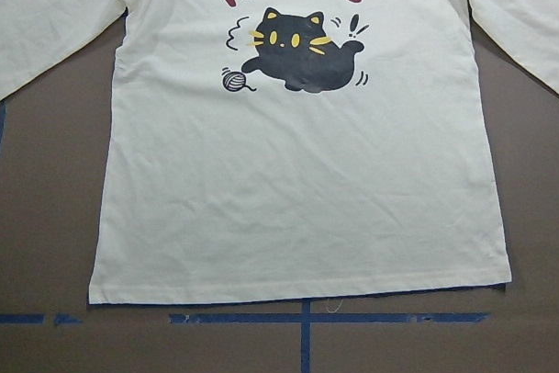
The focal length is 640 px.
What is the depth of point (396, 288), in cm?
76.8
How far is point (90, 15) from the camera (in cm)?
88.8
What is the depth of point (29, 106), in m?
0.851
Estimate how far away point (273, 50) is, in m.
0.882
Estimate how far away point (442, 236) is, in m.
0.794
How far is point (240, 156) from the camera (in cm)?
82.6
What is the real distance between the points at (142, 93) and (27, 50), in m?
0.174
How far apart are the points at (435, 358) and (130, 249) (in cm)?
38.6
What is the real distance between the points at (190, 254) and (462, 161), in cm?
35.9
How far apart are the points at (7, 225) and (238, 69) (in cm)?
34.5
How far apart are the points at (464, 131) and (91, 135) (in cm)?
48.6
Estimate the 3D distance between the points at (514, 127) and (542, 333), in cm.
25.5
